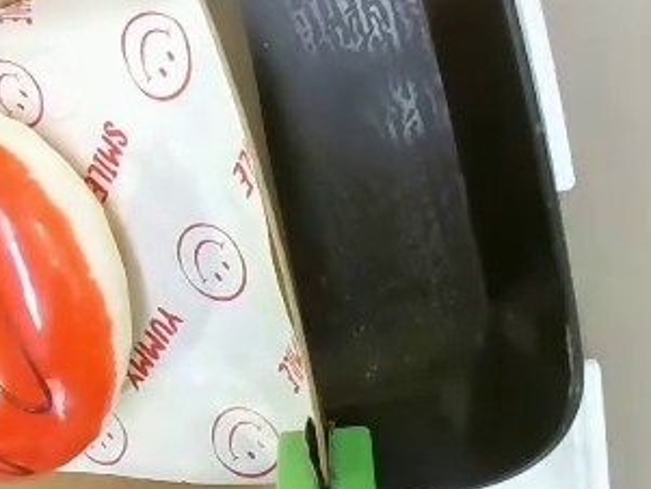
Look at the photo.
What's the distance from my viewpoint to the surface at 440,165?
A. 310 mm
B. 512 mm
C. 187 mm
C
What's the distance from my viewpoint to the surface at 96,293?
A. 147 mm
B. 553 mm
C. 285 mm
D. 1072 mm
A
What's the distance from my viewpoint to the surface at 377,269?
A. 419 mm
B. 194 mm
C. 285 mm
B
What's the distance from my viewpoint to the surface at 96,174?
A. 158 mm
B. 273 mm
A
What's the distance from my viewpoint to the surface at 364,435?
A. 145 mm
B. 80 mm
A
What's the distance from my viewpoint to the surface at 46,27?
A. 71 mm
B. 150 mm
B
